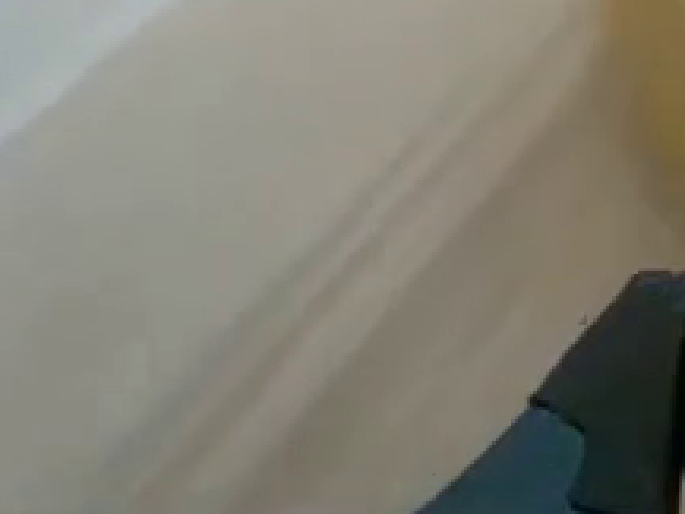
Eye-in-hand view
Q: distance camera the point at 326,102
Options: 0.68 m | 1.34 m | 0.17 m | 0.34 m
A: 0.17 m
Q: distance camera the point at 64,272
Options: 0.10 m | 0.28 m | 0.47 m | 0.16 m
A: 0.16 m
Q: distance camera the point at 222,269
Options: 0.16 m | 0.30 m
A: 0.16 m
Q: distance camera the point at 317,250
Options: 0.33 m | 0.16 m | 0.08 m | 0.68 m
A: 0.16 m
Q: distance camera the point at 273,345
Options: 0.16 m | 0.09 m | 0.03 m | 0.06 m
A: 0.16 m
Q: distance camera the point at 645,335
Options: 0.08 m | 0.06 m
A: 0.08 m
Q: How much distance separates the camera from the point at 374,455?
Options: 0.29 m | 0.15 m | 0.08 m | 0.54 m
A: 0.15 m
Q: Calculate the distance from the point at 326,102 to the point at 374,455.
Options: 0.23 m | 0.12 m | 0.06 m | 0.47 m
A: 0.06 m
